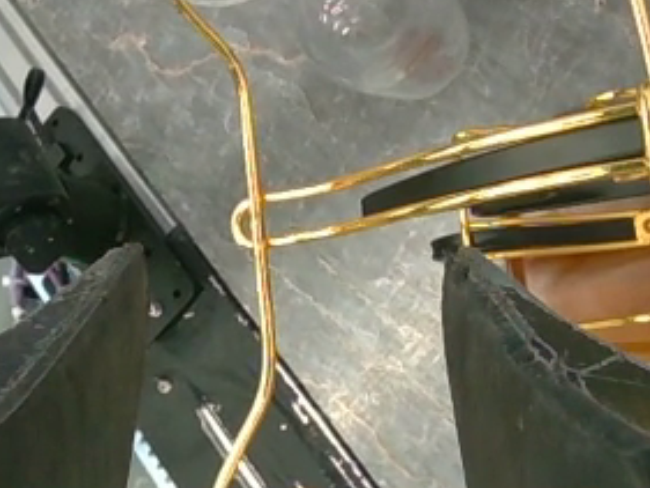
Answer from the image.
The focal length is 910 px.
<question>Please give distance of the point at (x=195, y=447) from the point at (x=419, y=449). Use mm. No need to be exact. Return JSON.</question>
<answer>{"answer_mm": 158}</answer>
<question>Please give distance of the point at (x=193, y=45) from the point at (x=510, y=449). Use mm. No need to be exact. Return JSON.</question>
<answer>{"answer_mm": 578}</answer>
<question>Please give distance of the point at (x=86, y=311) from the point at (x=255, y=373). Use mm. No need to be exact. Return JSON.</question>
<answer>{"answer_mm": 489}</answer>
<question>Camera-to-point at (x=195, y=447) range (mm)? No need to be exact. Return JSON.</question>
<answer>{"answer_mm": 611}</answer>
